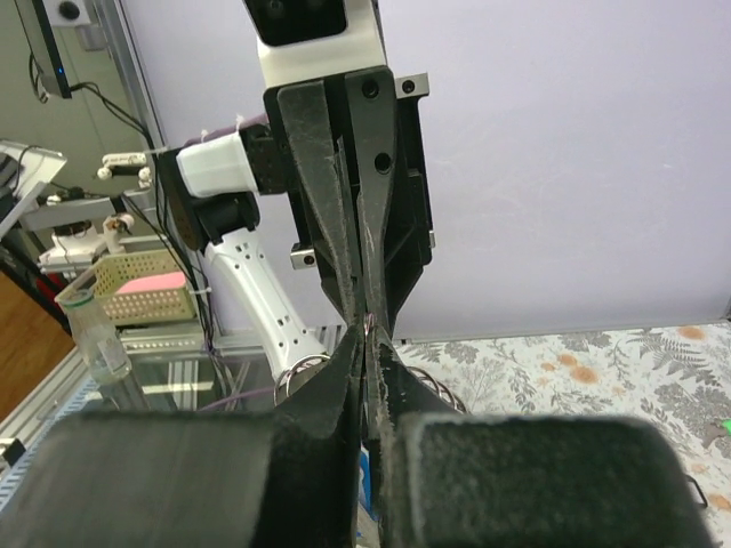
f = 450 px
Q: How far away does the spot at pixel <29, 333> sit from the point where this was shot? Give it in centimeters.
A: Approximately 207.0 centimeters.
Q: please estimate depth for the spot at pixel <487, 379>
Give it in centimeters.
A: Estimated at 71.9 centimeters.
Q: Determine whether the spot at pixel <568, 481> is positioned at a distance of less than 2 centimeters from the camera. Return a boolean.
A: false
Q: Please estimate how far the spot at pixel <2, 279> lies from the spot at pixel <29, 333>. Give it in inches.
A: 10.8 inches or so.
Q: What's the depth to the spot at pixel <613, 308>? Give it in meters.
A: About 0.861 meters.
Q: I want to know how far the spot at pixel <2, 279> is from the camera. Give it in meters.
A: Estimated at 2.013 meters.
